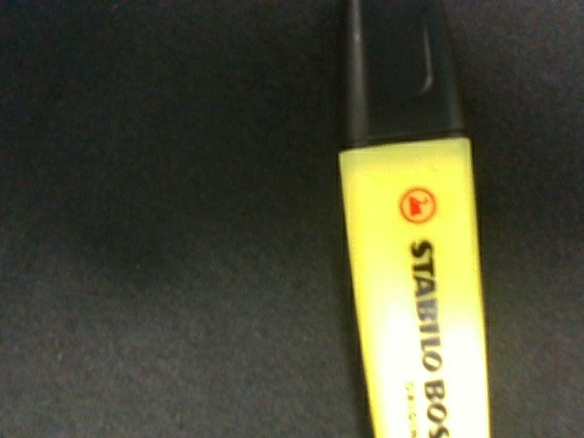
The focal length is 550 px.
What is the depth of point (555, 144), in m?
0.124
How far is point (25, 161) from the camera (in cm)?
12.8
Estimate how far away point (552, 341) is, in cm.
12.4
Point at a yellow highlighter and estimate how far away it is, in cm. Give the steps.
Location: (406, 161)
Edge pixels: (346, 224), (475, 214)
Span in the image = √((475 - 346)² + (224 - 214)²) = 129 px
Physical span ≈ 2.6 cm
Depth = focal length × physical span / span in the image = 550 × 2.6 / 129 = 11.1 cm
